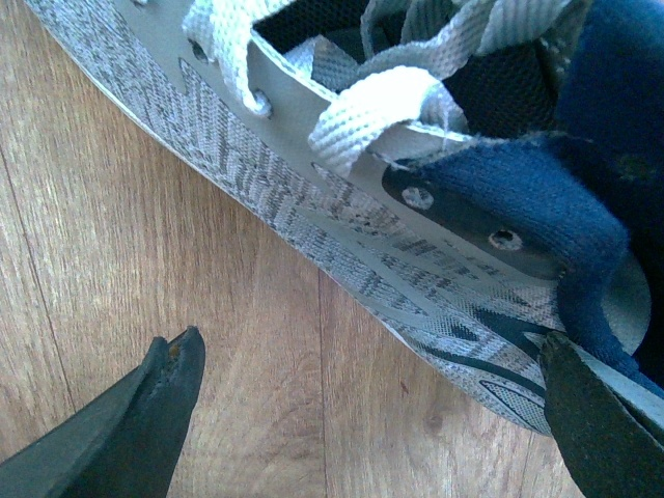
Of the surface at (94, 264) and the surface at (157, 131), the one with the larger depth is the surface at (94, 264).
The surface at (99, 204) sits 15.2 centimetres from the camera.
As far as I can tell, the surface at (47, 176) is 14.7 centimetres from the camera.
The distance separating the surface at (509, 75) and the surface at (47, 176) is roughly 15.4 centimetres.
The camera is separated from the surface at (237, 98) by 6.4 centimetres.
The distance separating the surface at (243, 215) and the surface at (99, 204) is roughly 5.3 centimetres.
Between the surface at (509, 75) and the surface at (243, 215), the lens is nearest to the surface at (509, 75).
Taking depth into account, the surface at (237, 98) and the surface at (94, 264) are 12.6 centimetres apart.
